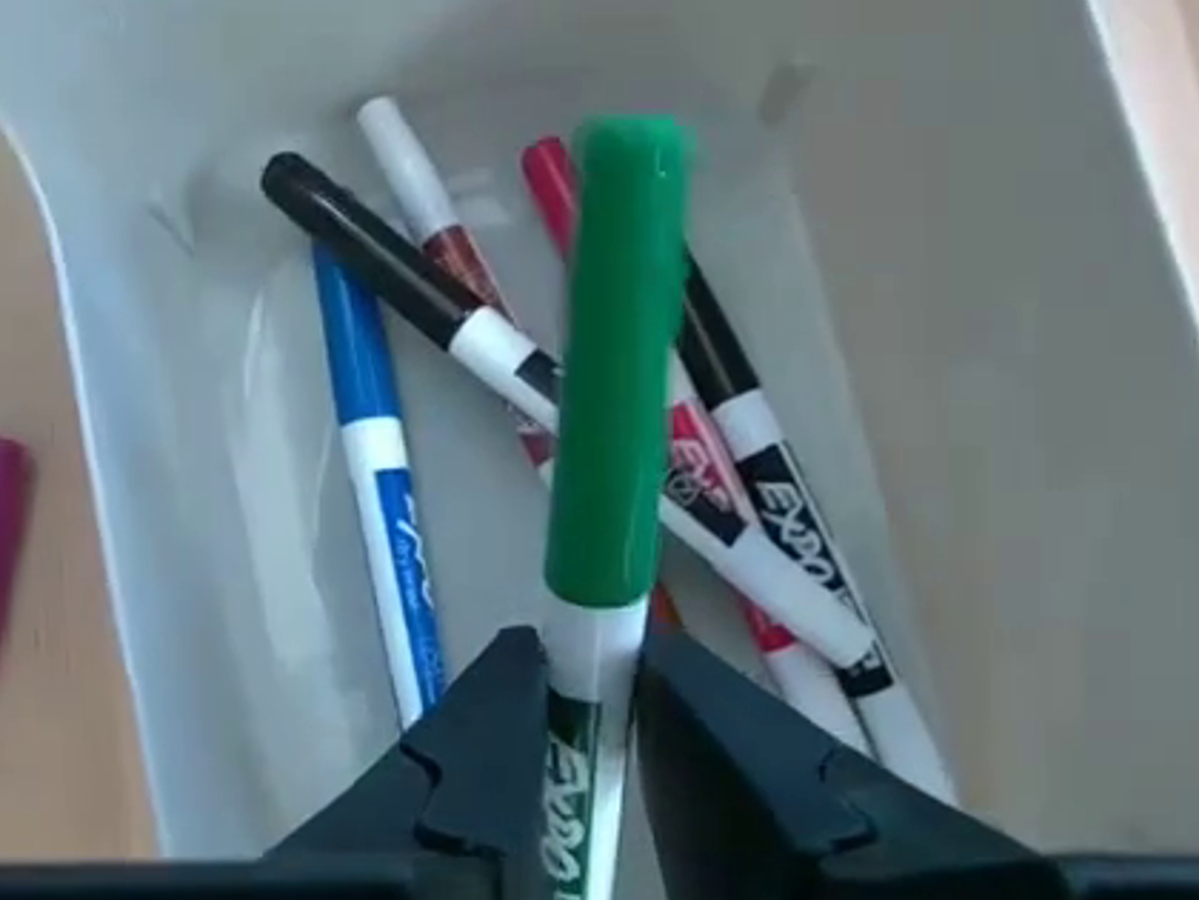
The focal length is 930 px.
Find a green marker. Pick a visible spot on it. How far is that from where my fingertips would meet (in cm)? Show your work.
Where the fingertips would meet: at (598, 662), depth ≈ 10.9 cm
Green marker: at (635, 147), depth ≈ 8.3 cm
Forward = object depth - fingertip depth = 8.3 - 10.9 = -2.6 cm
Right of the fingertips ≈ 0.1 cm
Down from the fingertips ≈ -5.1 cm
Straight-line distance = √(forward² + right² + down²) = √((-2.6)² + 0.1² + (-5.1)²) = 5.7 cm
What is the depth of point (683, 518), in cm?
16.1
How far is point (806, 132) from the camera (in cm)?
18.0
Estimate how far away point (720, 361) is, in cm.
16.8
